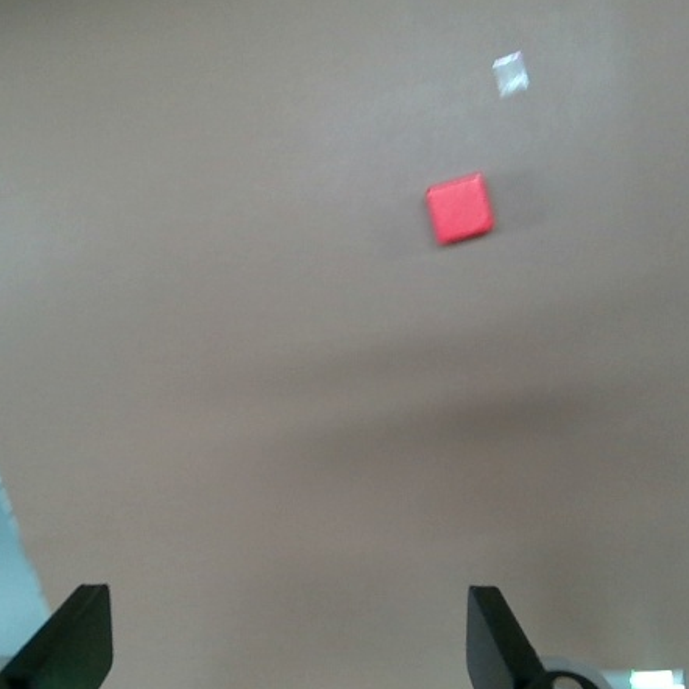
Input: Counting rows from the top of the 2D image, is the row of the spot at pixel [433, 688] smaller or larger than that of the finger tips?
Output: The row number is larger for the spot at pixel [433, 688].
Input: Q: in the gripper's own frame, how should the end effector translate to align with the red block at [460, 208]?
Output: Move 122 millimetres right and 170 millimetres up to align with the red block at [460, 208].
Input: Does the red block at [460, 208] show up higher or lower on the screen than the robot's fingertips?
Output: In the photo, the red block at [460, 208] appears higher than the robot's fingertips.
